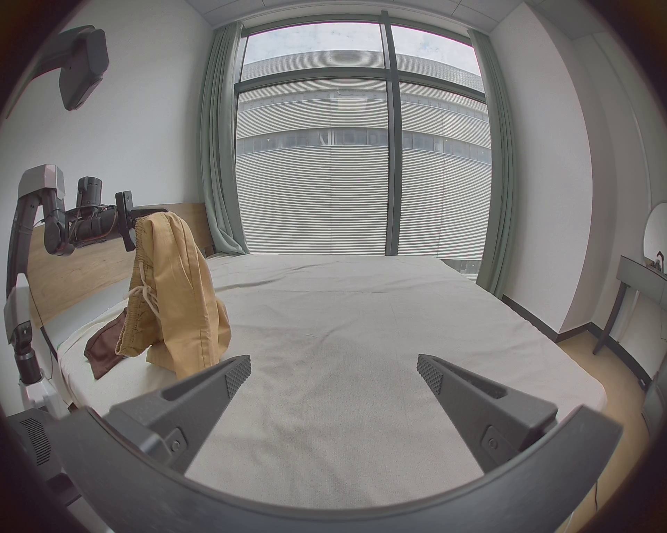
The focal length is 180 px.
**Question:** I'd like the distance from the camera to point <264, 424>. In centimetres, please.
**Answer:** approximately 25.6 centimetres

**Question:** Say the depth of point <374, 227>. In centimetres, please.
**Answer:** approximately 152.2 centimetres

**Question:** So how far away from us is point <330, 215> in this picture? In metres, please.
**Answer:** approximately 1.489 metres

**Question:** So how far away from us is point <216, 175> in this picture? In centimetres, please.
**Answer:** approximately 122.9 centimetres

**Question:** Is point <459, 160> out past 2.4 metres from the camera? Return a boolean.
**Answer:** false

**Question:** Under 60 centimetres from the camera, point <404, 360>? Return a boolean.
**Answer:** true

